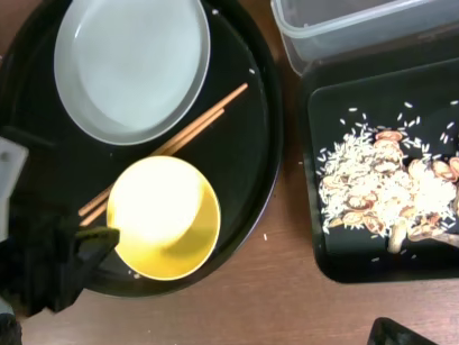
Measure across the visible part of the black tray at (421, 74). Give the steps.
Real size ≈ 19.8 cm
Edges: (425, 44), (437, 278)
Size in the image = √((437 − 425)² + (278 − 44)²) = 234 px
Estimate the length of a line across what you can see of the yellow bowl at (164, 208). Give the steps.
Real size ≈ 11.9 cm
Edges: (145, 158), (183, 276)
Size in the image = √((183 − 145)² + (276 − 158)²) = 124 px
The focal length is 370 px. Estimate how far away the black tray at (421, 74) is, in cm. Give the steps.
Distance from the camera = focal length × real size ÷ size in the image = 370 × 19.8 ÷ 234 = 31.3 cm
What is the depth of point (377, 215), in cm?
32.8
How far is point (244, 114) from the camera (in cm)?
36.7
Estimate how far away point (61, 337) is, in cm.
46.3
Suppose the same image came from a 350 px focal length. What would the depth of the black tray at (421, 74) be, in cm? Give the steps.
Distance from the camera = focal length × real size ÷ size in the image = 350 × 19.8 ÷ 234 = 29.6 cm
